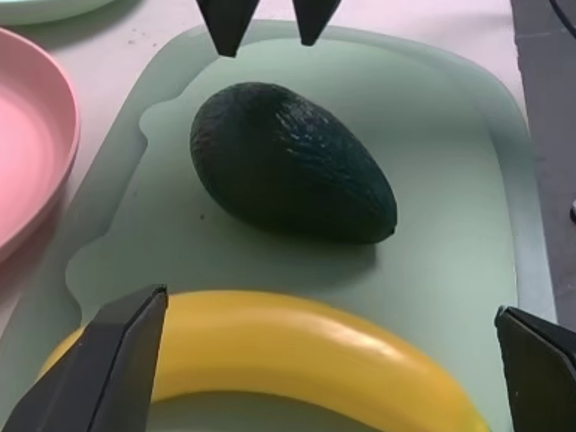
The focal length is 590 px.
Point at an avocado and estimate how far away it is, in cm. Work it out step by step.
Position in the image: (285, 168)
Edge pixels: (267, 229), (325, 111)
Size in the image = sqrt((325 - 267)^2 + (229 - 111)^2) = 131 px
True size ≈ 4.8 cm
Depth = focal length * true size / size in the image = 590 * 4.8 / 131 = 21.6 cm
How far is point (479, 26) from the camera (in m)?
0.347
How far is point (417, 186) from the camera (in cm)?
26.3
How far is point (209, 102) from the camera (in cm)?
21.6
